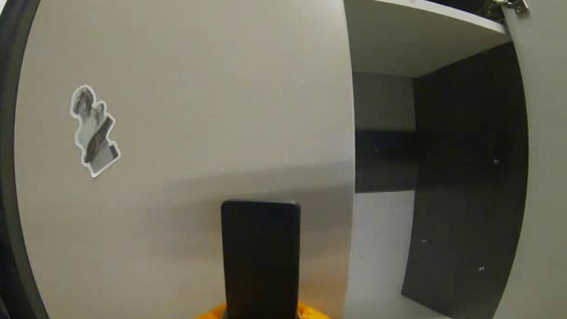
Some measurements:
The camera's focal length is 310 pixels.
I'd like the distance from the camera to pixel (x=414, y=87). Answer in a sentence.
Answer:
That's 45.1 cm.
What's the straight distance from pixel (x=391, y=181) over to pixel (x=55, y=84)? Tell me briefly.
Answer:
Estimated: 45.5 cm.
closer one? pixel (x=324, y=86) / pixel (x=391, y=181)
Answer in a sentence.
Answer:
That's pixel (x=324, y=86).
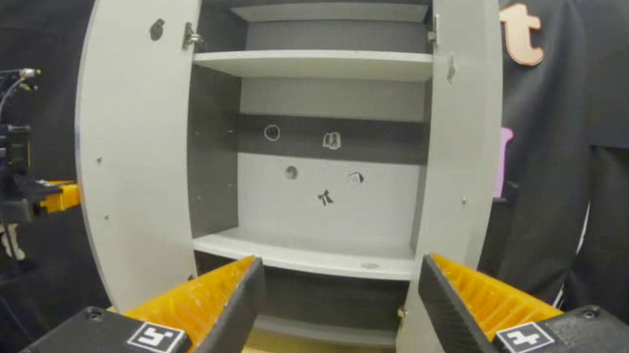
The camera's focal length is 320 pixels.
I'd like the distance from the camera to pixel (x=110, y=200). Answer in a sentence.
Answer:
That's 14.4 cm.
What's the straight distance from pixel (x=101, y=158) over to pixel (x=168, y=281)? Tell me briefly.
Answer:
Estimated: 11.3 cm.
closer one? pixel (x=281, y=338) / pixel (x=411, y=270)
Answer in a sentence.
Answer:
That's pixel (x=411, y=270).
